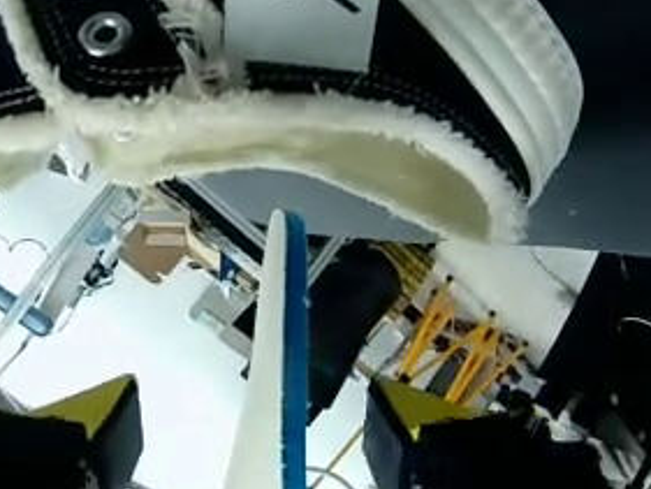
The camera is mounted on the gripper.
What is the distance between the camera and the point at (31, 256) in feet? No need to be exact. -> Seen from the camera, the point at (31, 256) lies at a depth of 8 feet.
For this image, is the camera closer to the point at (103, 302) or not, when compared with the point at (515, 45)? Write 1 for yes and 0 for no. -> 0
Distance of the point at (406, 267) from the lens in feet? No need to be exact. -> Seen from the camera, the point at (406, 267) lies at a depth of 8 feet.
